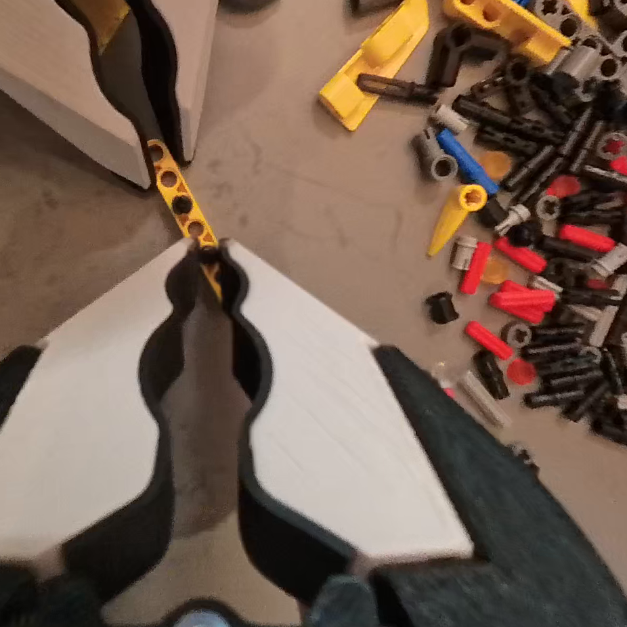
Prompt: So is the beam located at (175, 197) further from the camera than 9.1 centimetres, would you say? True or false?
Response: True

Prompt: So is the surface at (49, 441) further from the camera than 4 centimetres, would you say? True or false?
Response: True

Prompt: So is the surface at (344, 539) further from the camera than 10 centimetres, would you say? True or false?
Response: False

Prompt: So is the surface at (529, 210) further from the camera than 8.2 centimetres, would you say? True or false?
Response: True

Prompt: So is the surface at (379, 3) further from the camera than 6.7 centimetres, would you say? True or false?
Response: True

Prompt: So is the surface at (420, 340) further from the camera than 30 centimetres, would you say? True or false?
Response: False

